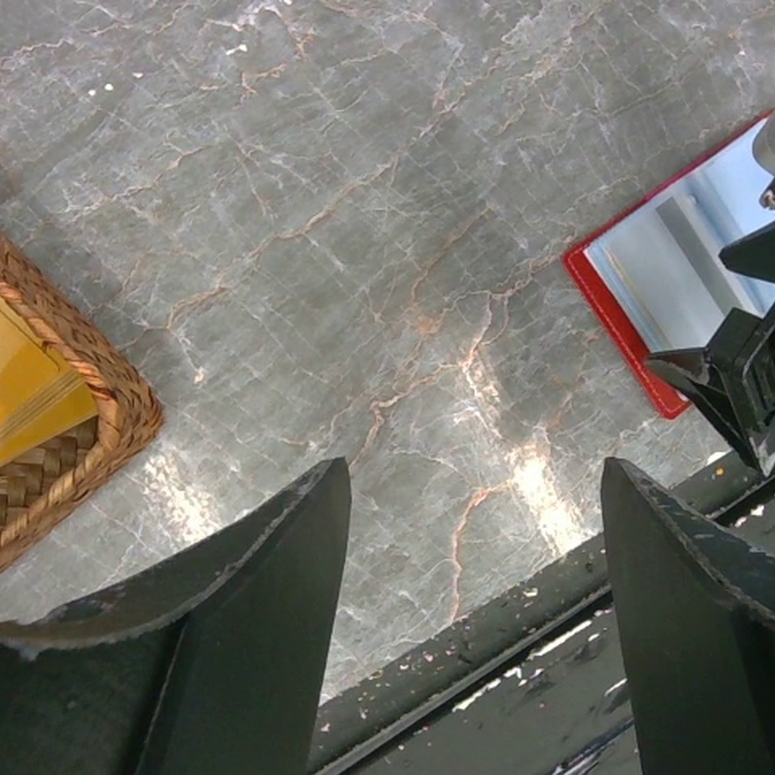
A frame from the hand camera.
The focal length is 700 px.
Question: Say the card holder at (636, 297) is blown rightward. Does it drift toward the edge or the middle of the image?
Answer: the edge

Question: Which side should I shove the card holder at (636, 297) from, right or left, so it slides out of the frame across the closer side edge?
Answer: left

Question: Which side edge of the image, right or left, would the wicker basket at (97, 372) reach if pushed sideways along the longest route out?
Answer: right

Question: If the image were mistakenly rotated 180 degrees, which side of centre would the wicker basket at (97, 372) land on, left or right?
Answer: right

